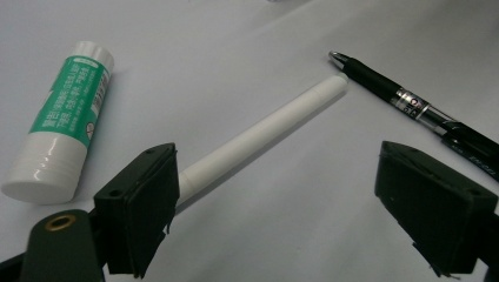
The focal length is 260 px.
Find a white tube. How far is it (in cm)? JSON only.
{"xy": [265, 126], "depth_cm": 14.1}
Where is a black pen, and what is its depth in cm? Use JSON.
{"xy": [424, 111], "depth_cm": 15.1}
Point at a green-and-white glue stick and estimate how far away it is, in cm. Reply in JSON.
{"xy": [62, 120], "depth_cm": 12.4}
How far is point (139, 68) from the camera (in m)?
0.18
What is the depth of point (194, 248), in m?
0.11
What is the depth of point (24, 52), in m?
0.19
